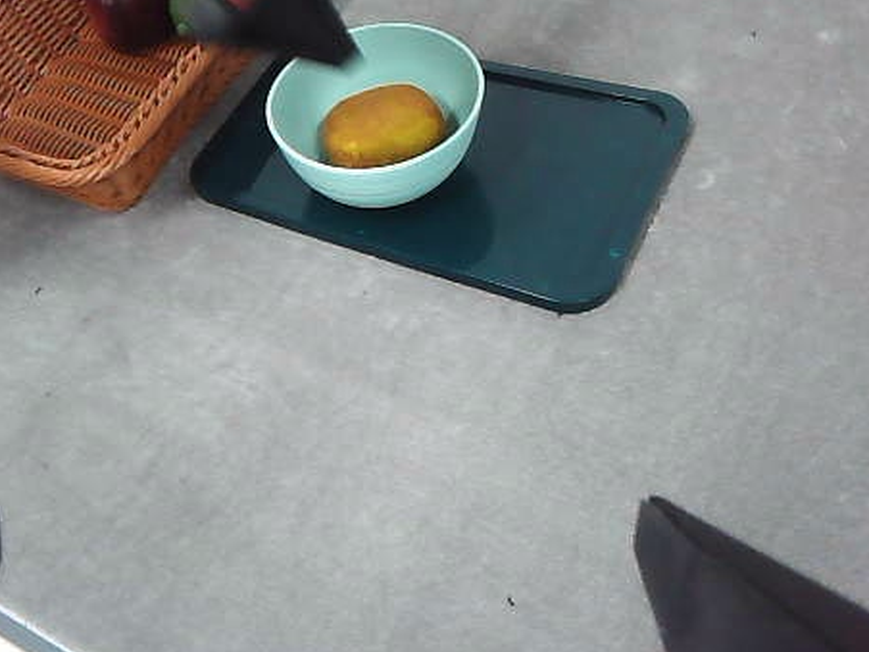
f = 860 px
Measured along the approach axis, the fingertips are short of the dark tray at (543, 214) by 36 cm.
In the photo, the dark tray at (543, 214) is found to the right of the gripper.
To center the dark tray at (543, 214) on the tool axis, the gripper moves 12 cm right and 5 cm down.
